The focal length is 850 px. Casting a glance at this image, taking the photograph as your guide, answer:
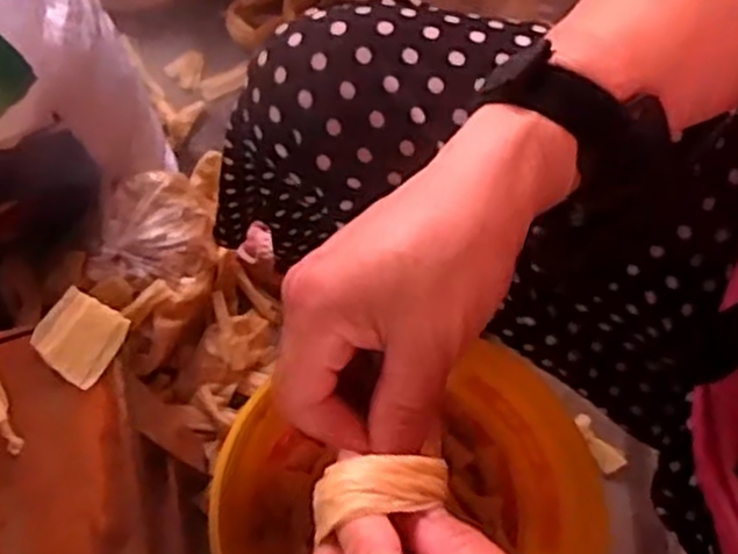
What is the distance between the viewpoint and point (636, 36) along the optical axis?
303mm

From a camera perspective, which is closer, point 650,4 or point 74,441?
point 650,4

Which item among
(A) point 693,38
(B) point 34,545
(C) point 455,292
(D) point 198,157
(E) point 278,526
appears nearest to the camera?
(C) point 455,292

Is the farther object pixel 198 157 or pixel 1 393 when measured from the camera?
pixel 198 157

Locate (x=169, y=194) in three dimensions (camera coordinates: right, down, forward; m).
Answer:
(-0.189, -0.078, 0.794)

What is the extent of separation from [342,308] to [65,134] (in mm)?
467

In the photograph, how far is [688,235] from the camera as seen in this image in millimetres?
411

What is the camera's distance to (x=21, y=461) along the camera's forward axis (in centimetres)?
37.1

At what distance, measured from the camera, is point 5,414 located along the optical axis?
369mm

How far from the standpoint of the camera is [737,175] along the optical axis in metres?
0.401

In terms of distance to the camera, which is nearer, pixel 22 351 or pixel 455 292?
pixel 455 292

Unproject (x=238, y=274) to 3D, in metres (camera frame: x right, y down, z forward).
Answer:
(-0.125, -0.002, 0.809)

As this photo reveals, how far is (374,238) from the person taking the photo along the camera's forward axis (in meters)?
0.285

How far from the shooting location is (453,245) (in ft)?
0.920

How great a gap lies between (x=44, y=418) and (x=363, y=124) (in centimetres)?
19.7

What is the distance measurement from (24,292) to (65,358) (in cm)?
42.6

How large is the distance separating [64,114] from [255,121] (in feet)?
0.973

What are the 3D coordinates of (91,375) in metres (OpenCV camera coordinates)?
(-0.126, 0.045, 0.379)

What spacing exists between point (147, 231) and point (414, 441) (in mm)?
529

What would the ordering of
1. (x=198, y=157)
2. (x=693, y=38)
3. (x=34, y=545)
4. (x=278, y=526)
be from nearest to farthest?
(x=693, y=38), (x=34, y=545), (x=278, y=526), (x=198, y=157)

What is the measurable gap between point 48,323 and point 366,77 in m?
0.185

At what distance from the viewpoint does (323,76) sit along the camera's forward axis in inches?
15.27

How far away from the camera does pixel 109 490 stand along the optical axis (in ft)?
1.210
